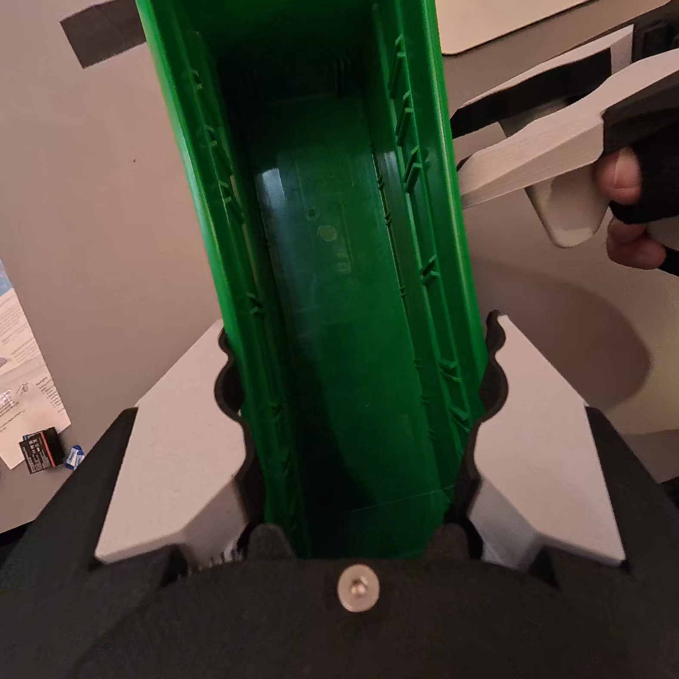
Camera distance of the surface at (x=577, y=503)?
6.0 cm
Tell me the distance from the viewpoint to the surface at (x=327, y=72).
20.1 cm
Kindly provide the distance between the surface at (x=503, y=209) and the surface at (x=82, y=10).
43.8 cm
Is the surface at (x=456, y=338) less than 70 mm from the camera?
no
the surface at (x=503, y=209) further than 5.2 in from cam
yes
